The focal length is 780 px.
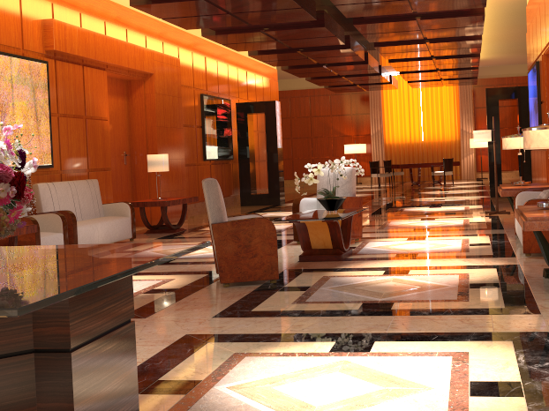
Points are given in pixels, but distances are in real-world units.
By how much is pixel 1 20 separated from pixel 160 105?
15.3ft

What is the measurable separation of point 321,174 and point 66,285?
6.20 m

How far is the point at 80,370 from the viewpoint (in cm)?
284

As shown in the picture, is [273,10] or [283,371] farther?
[273,10]

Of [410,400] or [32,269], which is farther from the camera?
[410,400]

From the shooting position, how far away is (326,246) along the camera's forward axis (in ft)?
27.7

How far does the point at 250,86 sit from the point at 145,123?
6945 millimetres

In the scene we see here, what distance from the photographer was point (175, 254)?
3.31 m

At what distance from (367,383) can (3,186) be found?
75.8 inches

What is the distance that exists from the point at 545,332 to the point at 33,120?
7.80m

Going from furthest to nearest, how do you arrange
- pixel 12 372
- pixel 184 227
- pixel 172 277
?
pixel 184 227, pixel 172 277, pixel 12 372

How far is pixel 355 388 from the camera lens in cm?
378

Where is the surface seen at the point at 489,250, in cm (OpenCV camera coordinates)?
(235, 50, 844)

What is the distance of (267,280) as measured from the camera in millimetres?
7000

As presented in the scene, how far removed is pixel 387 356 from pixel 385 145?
2556cm

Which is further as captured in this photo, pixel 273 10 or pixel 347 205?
pixel 273 10

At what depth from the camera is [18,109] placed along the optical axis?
399 inches

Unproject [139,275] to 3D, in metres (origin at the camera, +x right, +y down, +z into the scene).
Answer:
(-1.35, 0.70, 8.07)

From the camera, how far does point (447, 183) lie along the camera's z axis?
26567 mm

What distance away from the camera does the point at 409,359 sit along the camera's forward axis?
4233mm

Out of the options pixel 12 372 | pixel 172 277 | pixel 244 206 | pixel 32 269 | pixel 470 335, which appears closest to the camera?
pixel 12 372

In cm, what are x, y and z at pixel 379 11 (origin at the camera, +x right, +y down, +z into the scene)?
(160, -295, 1172)

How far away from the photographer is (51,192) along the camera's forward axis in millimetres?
10368
